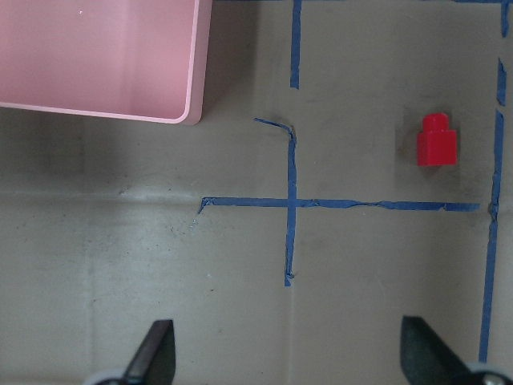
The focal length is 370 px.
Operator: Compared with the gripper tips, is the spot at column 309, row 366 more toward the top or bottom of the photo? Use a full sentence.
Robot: The spot at column 309, row 366 is nearer the bottom of the photo than the gripper tips.
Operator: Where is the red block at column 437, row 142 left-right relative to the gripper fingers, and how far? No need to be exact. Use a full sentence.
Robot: Compared with the fingertips, the red block at column 437, row 142 sits off to the side by 18 cm to the right.
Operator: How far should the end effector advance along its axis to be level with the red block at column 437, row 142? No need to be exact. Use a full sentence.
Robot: The forward distance from the fingertips along the tool axis to the red block at column 437, row 142 is 26 cm.
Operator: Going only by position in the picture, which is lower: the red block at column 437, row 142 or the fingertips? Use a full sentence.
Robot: The fingertips are lower in the picture.
